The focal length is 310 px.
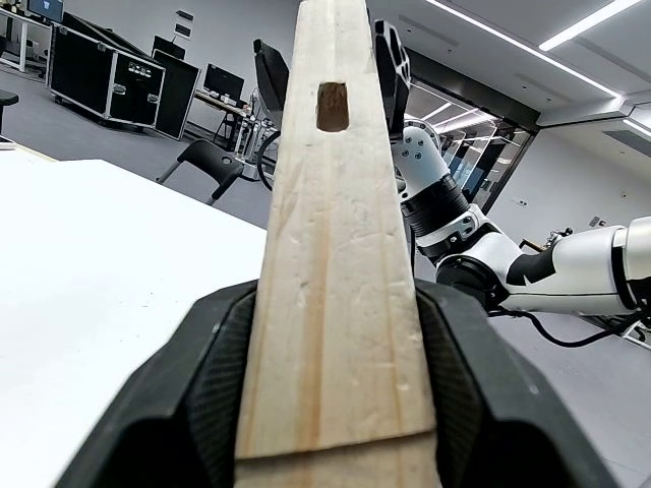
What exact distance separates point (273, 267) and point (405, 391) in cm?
4.4

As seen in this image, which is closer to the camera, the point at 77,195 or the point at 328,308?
the point at 328,308

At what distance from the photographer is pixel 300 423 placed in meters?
0.063

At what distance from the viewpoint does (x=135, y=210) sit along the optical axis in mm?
533

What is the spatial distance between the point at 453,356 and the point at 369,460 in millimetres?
26

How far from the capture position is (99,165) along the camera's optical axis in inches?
25.43

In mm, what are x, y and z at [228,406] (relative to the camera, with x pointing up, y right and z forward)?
(-29, -22, 64)

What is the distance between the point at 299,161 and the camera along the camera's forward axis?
10.1 centimetres

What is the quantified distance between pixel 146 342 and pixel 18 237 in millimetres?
226

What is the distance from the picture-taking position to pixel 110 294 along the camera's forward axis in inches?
13.43

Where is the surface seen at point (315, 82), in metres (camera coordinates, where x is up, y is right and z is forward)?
(0.071, -0.006, 0.119)

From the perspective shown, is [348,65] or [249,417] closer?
[249,417]

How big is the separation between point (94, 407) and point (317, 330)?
252 mm

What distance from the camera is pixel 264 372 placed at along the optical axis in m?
0.068

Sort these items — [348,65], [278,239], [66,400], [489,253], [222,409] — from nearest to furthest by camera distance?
1. [222,409]
2. [278,239]
3. [348,65]
4. [66,400]
5. [489,253]

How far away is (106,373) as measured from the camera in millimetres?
259

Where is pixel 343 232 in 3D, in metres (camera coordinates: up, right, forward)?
(0.010, 0.003, 0.087)

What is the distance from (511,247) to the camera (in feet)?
1.080

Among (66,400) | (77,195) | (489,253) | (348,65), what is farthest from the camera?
(77,195)

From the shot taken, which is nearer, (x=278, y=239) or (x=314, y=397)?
(x=314, y=397)

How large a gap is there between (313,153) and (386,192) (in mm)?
29

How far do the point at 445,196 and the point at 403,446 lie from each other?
1.000ft

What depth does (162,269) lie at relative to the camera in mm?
417
